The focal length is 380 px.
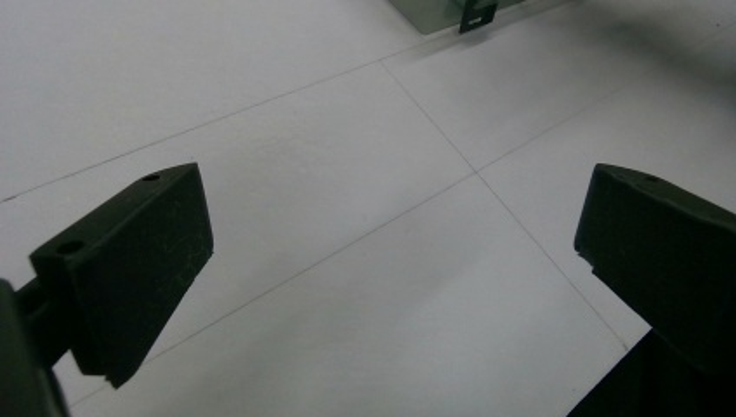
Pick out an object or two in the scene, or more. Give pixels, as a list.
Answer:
- latch (478, 16)

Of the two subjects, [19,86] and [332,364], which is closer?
[332,364]

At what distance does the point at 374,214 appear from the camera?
182 millimetres

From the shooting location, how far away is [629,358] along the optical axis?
0.167 meters

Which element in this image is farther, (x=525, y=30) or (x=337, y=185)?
(x=525, y=30)

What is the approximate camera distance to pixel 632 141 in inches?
9.09

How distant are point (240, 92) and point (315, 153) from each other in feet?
0.183

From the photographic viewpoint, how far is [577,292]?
0.587ft

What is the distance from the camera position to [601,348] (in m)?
0.168

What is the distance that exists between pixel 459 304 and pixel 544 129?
125mm

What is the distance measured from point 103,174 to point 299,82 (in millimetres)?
108

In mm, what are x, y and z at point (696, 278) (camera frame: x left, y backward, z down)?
(-58, -66, 12)

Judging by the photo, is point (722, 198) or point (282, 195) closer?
point (282, 195)

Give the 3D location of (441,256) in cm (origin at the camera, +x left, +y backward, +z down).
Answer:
(-3.4, -17.7, 2.2)

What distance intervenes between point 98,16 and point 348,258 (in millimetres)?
202

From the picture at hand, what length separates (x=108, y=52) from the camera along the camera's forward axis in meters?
0.203

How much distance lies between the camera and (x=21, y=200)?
6.28 inches

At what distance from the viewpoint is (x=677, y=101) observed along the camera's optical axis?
254mm
